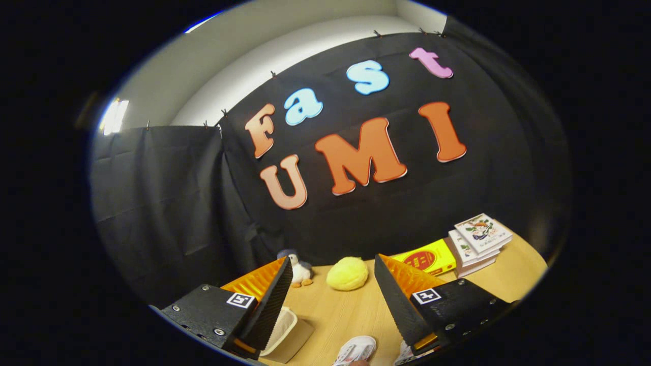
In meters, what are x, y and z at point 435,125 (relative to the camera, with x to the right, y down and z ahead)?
(0.471, -0.334, 0.596)

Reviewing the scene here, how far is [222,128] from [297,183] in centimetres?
93.9

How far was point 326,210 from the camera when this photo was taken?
0.863 m

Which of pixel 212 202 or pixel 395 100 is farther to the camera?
pixel 212 202

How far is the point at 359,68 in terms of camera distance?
2.120 ft

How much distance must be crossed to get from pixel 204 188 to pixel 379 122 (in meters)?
1.132

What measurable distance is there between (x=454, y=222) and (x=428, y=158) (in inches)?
14.60

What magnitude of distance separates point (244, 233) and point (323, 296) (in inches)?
29.78

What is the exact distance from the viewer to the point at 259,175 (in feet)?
3.283

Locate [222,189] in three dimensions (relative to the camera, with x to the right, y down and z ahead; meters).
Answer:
(-0.775, 0.001, 1.004)

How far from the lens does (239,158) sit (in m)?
1.051

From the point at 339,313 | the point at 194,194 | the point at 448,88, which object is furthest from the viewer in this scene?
the point at 194,194

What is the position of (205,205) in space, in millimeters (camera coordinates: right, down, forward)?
(-808, 118, 850)

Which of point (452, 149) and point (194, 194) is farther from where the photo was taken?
point (194, 194)

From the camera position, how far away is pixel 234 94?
1.011 metres

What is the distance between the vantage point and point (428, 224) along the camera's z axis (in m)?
0.677

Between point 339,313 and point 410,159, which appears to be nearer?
point 339,313

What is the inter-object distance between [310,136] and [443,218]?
0.803 meters

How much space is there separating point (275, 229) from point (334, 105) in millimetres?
932

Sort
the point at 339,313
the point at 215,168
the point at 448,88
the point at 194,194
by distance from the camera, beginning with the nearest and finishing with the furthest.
the point at 339,313
the point at 448,88
the point at 194,194
the point at 215,168

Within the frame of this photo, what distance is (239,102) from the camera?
0.978m

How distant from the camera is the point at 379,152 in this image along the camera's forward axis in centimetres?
71.2

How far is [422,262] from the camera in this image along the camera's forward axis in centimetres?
49.0
